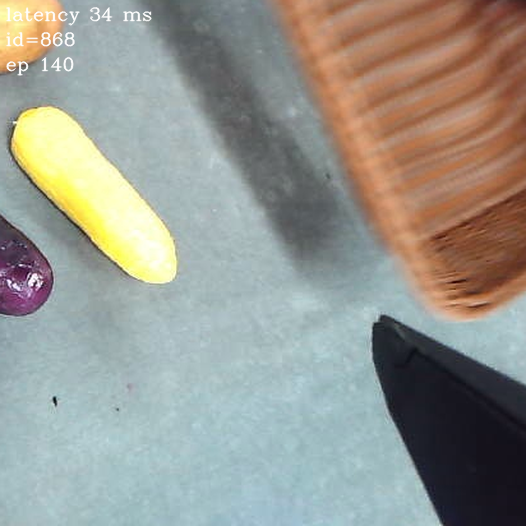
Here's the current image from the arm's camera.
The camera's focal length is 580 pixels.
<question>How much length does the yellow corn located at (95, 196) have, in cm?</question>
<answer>~13.6 cm</answer>
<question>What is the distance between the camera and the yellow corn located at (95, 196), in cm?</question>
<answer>~33.9 cm</answer>
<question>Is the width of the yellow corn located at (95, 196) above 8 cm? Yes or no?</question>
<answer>No</answer>
